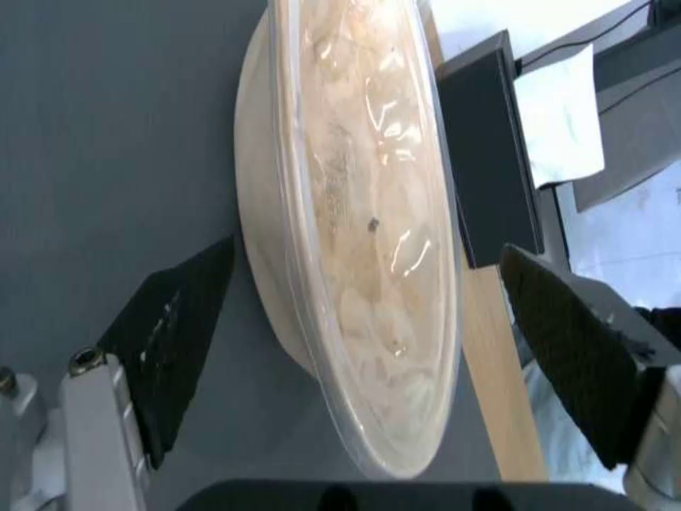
Prompt: Is the spot at column 399, row 419 more in the foreground than the spot at column 644, row 474? Yes or no?
Response: no

Prompt: Need depth of the spot at column 626, row 253 from the camera.
Response: 87.4 inches

Prompt: If you measured straight from the spot at column 157, row 372 to the spot at column 399, row 419 with a ruler, what would you get?
Response: 4.0 inches

